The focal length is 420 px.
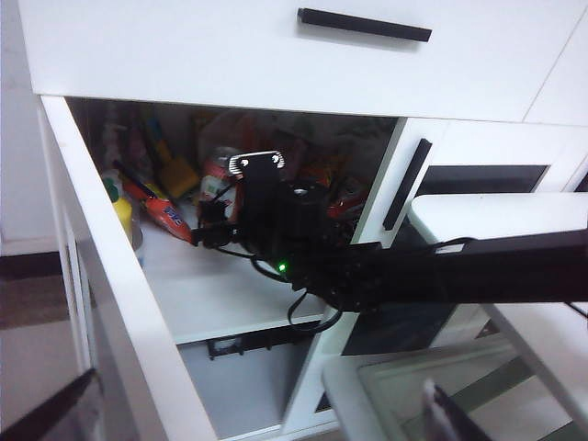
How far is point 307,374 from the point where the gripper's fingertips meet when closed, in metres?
0.808

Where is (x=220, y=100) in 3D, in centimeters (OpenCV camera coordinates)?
(-8.1, -12.1, 41.9)

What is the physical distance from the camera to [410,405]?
775 millimetres

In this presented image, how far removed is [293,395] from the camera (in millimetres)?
926

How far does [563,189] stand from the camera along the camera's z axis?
29.53 inches

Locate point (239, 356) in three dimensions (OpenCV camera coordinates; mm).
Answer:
(-169, 366, 1130)

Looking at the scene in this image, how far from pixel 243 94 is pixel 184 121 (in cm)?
60.8

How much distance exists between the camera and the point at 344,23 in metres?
0.397

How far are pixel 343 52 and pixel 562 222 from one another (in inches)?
17.38

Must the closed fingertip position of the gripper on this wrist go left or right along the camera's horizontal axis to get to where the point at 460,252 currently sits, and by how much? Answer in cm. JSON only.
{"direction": "right", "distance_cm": 14.7}

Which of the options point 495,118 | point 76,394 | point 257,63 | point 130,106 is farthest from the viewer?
point 130,106

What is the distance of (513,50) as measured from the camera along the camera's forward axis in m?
0.504

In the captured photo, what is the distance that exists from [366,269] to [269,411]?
2.496ft

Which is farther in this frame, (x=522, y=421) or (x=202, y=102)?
(x=522, y=421)

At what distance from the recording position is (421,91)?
19.57 inches

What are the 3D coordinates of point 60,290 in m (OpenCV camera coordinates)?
(-0.745, 0.213, 1.293)

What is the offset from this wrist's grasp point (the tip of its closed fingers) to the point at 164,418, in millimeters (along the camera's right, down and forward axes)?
(-46, 42, 75)

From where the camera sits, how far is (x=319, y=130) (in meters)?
1.021

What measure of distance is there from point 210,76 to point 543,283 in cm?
33.5

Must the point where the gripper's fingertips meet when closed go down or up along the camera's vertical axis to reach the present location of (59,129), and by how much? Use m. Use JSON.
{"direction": "up", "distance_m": 0.111}

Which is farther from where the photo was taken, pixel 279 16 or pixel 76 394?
pixel 279 16

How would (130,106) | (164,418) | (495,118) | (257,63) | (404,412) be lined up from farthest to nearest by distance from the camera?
1. (130,106)
2. (404,412)
3. (495,118)
4. (257,63)
5. (164,418)

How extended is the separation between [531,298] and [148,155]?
794 millimetres

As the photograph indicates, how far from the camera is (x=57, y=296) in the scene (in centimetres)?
127.6

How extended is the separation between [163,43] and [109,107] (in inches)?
24.46

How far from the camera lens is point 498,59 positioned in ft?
1.658

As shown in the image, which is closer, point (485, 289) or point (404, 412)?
point (485, 289)
